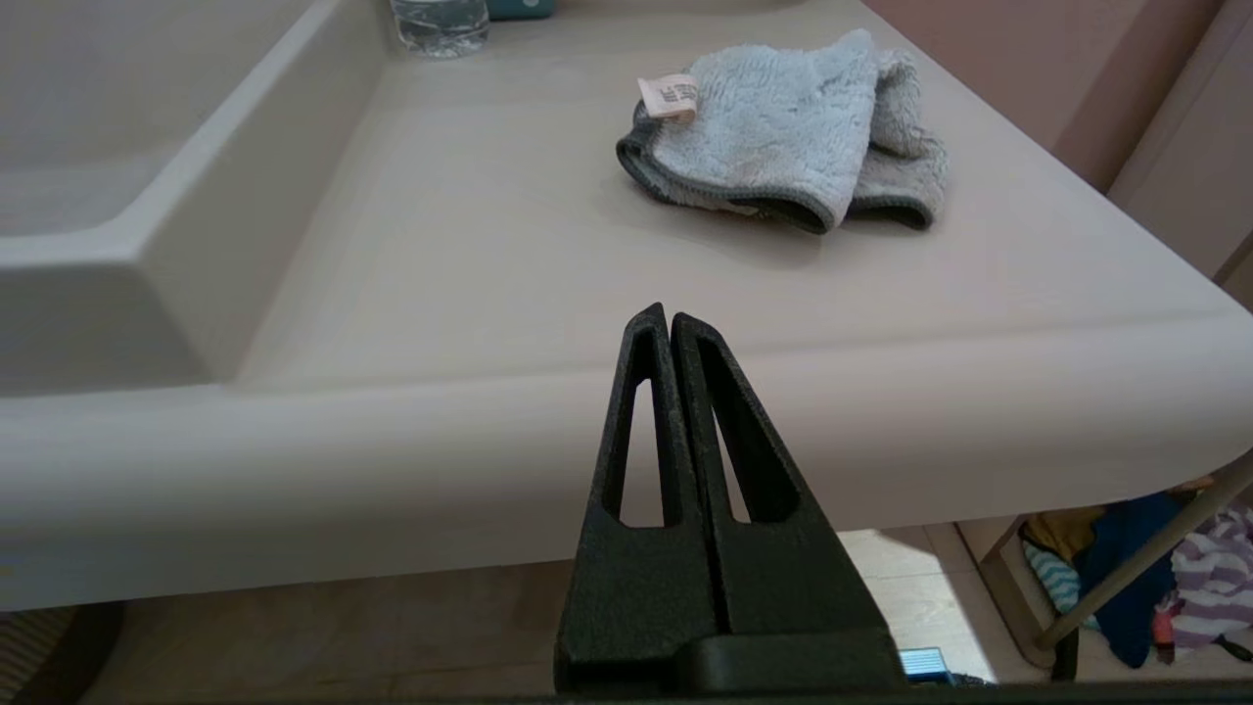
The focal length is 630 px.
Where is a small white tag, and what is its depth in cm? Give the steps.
Pixel: (668, 91)
Endpoints: (642, 98), (697, 98)
Size in pixels = 697 - 642 = 55 px
True size ~ 2.4 cm
Distance from the camera = focal length * true size / size in pixels = 630 * 2.4 / 55 = 27.5 cm
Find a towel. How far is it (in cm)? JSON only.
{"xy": [803, 150], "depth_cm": 25.8}
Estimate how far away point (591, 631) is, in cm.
6.8
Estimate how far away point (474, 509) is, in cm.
20.7
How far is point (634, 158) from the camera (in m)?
0.288
